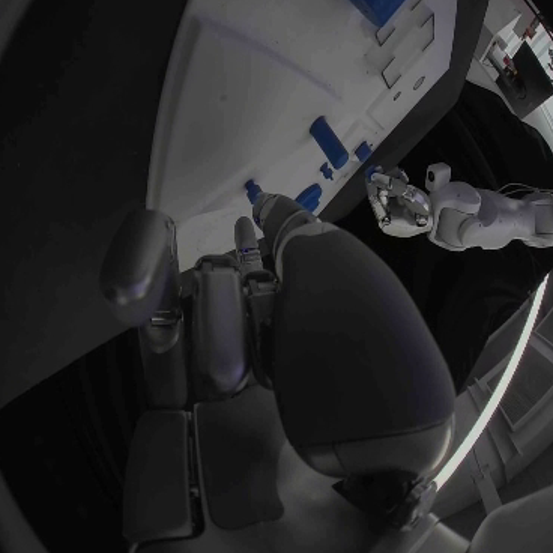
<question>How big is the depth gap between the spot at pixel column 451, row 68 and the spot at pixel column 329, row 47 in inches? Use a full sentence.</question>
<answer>The spot at pixel column 451, row 68 is more remote from the camera than the spot at pixel column 329, row 47 by 4.0 in.</answer>
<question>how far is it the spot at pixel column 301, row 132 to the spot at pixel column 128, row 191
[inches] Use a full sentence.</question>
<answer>The direct distance between the spot at pixel column 301, row 132 and the spot at pixel column 128, row 191 works out to 5.4 in.</answer>
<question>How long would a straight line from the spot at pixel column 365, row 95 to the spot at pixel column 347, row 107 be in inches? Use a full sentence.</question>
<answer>The 3D distance between the spot at pixel column 365, row 95 and the spot at pixel column 347, row 107 comes to 1.1 in.</answer>
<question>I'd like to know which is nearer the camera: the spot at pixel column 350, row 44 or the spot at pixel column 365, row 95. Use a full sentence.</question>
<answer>From the camera's viewpoint, the closer of the spot at pixel column 350, row 44 and the spot at pixel column 365, row 95 is the spot at pixel column 350, row 44.</answer>
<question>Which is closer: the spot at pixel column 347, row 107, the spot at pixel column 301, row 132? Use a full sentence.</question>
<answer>The spot at pixel column 347, row 107 and the spot at pixel column 301, row 132 differ in depth, and the closer of them is the spot at pixel column 301, row 132.</answer>
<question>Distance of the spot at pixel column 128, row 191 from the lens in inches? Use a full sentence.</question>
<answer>From the viewpoint of this photo, the spot at pixel column 128, row 191 is 4.5 in away.</answer>
